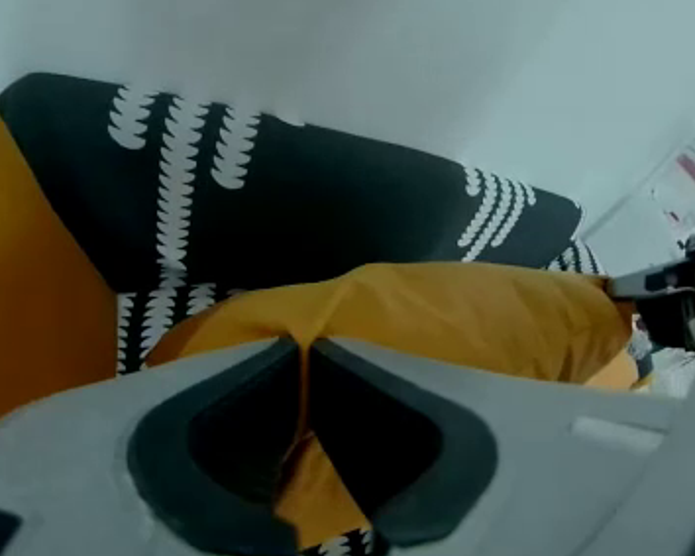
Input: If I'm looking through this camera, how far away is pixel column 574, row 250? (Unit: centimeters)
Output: That's 98.1 centimeters.
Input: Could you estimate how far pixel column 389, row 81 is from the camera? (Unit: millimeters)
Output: Around 363 millimeters.
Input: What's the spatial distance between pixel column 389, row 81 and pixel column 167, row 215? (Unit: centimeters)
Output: Estimated: 36.9 centimeters.
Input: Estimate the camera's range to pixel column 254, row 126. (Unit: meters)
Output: It's 0.331 meters away.
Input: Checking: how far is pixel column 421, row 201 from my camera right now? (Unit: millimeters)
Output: It's roughly 523 millimeters from the lens.
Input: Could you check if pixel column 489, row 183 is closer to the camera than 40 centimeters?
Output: no
